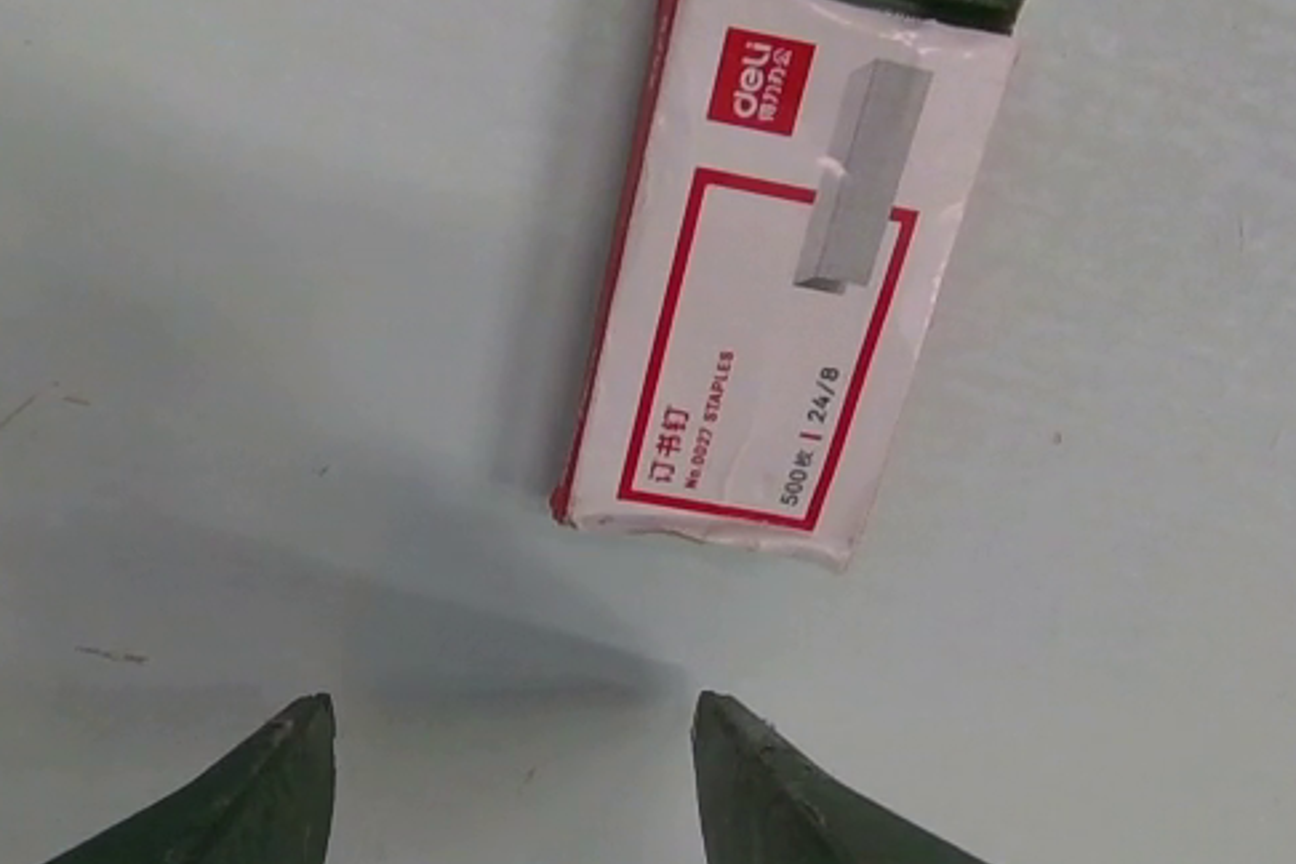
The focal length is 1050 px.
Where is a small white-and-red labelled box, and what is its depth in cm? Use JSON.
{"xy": [814, 129], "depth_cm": 11.4}
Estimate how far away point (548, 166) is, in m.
0.126
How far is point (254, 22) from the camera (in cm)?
12.0
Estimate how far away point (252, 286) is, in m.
0.133
